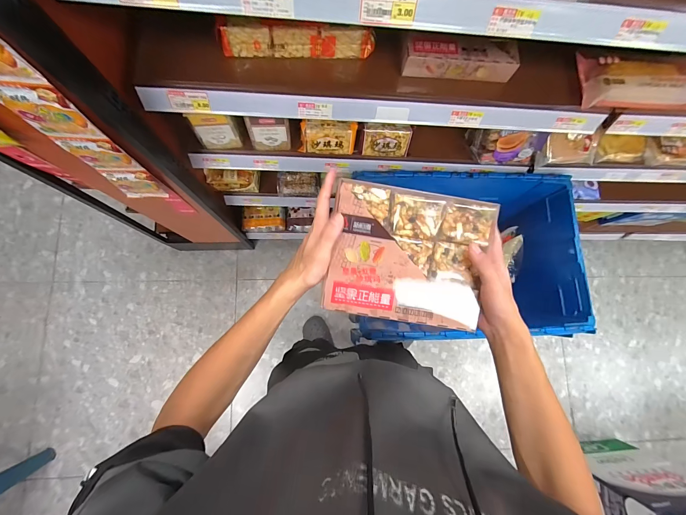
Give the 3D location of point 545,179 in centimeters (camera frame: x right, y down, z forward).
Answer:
(54.0, -20.8, 81.1)

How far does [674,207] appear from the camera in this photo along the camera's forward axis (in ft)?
3.69

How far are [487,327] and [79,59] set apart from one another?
25.59 inches

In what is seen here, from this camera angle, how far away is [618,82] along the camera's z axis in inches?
21.38

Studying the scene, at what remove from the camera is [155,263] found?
1.45m

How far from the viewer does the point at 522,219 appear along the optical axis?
933 mm

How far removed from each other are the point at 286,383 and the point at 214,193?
85.4 centimetres

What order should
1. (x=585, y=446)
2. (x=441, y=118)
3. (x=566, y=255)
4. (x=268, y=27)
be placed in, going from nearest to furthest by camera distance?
(x=268, y=27) < (x=441, y=118) < (x=566, y=255) < (x=585, y=446)

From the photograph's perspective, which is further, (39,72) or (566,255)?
(566,255)

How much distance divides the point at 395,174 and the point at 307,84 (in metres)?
0.29

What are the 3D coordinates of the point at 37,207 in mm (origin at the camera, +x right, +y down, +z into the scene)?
(-1504, -245, 1491)

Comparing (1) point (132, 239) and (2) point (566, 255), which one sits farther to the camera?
(1) point (132, 239)

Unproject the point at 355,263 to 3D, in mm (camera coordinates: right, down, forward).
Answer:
(16, 7, 392)

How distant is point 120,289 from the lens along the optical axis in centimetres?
143.4

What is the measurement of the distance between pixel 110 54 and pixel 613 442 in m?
2.30

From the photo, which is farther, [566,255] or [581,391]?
[581,391]

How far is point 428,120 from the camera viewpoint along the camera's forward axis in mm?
588

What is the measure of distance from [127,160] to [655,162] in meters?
1.27

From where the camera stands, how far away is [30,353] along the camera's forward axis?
4.376 ft

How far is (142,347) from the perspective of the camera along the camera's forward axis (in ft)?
4.52

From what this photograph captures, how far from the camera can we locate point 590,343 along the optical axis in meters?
1.56

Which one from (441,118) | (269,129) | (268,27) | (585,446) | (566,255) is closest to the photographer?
(268,27)

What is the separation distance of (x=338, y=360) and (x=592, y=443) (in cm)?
173.1
